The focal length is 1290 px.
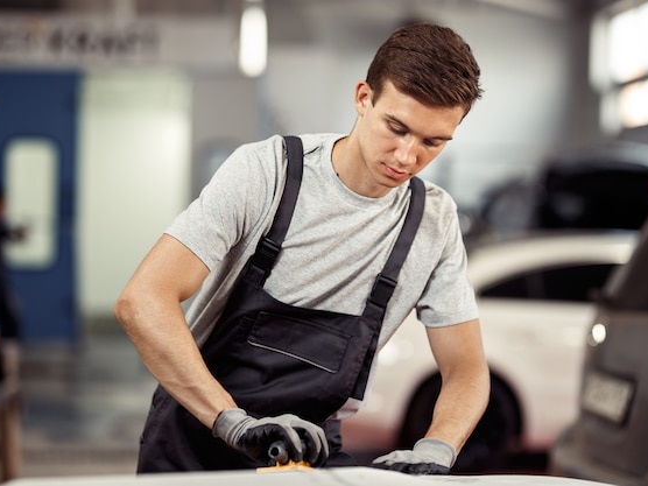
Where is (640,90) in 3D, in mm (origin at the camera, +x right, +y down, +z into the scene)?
(4430, -2138, 18119)

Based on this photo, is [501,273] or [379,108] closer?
[379,108]

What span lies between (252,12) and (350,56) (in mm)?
5945

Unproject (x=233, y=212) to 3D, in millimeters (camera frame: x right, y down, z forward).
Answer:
(-188, -63, 2690)

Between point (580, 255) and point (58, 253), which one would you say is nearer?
point (580, 255)

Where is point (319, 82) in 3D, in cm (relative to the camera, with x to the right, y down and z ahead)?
(-6, -221, 1773)

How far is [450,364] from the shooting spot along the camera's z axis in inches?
114

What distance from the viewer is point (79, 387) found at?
12058mm

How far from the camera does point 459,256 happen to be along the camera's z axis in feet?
9.58

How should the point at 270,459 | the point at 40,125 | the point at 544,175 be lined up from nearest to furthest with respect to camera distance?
the point at 270,459
the point at 544,175
the point at 40,125

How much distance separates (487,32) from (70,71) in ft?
23.5

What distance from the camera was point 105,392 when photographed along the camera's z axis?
11.8 metres

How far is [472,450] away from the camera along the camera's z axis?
296 inches

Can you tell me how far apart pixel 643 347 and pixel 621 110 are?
15182 millimetres

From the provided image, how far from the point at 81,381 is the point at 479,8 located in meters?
9.54

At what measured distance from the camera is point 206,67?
13599 mm

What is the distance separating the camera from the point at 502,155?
1892 cm

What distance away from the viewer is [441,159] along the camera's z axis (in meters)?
18.2

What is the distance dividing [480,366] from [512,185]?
12.9m

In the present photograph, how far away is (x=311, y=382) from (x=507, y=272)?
5.51m

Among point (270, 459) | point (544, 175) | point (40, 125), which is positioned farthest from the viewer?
point (40, 125)

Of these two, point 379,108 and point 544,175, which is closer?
point 379,108

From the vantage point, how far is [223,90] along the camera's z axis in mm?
13772
